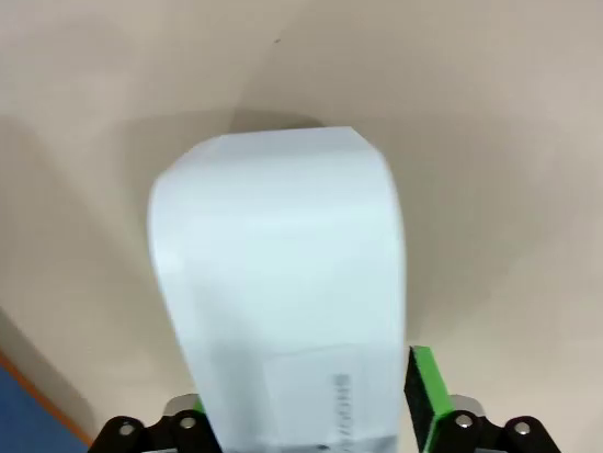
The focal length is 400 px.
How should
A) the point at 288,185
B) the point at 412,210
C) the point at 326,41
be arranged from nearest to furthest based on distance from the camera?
the point at 288,185, the point at 326,41, the point at 412,210

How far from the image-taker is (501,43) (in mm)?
114

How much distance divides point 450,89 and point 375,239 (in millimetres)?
84

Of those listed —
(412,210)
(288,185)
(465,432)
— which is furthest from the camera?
(412,210)

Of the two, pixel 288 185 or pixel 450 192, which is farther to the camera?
pixel 450 192

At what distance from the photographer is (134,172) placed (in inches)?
5.45

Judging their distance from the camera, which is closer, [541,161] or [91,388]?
[541,161]

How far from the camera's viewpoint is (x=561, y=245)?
5.61 inches

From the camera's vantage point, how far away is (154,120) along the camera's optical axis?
0.13m

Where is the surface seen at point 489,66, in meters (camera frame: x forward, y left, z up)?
(0.118, -0.064, 0.056)

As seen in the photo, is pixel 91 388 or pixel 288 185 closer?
pixel 288 185

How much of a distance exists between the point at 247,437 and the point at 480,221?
0.11 metres

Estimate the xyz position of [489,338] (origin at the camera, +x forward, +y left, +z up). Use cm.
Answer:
(16.3, -8.6, -5.1)

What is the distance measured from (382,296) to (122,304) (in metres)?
0.13

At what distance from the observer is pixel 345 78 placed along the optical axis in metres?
0.12

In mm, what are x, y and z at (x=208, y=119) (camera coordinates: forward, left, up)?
(130, 32, 37)

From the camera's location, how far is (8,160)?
0.449ft

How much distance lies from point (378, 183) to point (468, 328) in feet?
0.40

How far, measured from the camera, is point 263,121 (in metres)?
0.13

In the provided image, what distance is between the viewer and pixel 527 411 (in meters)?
0.18

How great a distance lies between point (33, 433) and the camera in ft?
0.55

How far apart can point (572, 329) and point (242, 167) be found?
0.18m

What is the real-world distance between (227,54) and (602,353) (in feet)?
0.76
